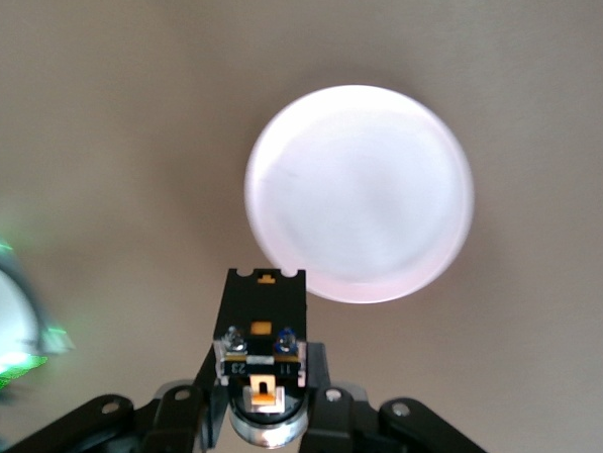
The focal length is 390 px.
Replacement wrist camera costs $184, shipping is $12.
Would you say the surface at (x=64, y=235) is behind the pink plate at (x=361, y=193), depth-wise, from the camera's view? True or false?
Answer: true
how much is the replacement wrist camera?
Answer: $184
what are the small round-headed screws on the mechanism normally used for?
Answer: They hold parts together.
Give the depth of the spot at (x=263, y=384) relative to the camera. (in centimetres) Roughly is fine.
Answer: 12 centimetres
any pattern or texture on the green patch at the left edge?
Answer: It looks speckled, with lots of tiny bright dots.
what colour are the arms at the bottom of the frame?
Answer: black
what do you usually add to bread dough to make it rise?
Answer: yeast
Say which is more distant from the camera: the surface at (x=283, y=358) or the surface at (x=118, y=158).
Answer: the surface at (x=118, y=158)
